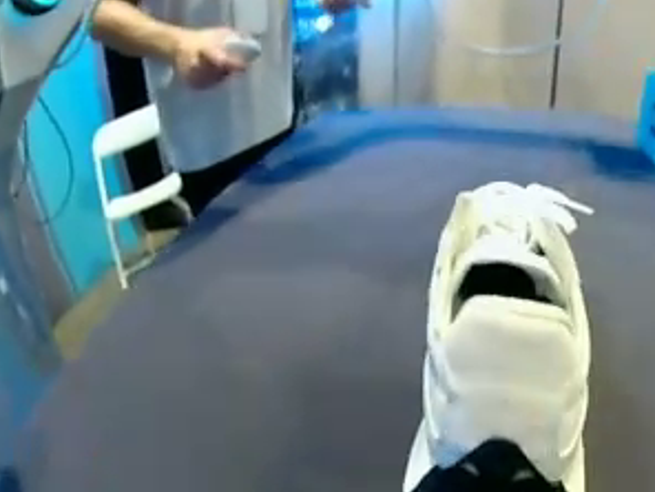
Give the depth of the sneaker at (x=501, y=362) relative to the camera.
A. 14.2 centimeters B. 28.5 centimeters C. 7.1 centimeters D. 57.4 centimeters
A
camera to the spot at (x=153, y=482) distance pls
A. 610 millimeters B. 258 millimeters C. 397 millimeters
B
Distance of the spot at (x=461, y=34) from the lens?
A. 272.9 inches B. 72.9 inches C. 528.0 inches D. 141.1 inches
B
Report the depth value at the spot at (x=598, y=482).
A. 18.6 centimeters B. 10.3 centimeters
A
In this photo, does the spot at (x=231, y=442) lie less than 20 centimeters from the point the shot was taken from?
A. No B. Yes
A
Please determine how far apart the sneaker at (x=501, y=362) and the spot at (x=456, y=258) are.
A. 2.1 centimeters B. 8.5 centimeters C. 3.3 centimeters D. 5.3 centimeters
B
